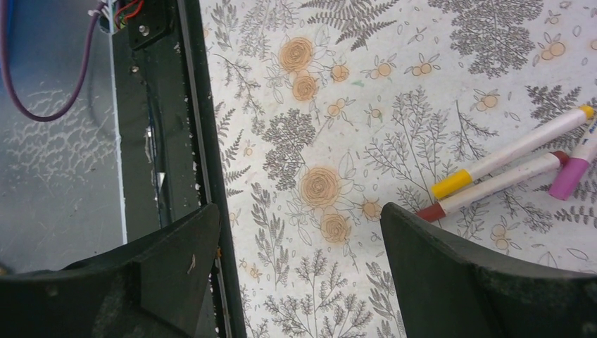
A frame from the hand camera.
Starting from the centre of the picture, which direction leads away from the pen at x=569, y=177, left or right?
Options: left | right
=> left
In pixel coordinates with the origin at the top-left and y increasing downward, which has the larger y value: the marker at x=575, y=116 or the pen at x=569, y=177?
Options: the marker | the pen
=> the pen
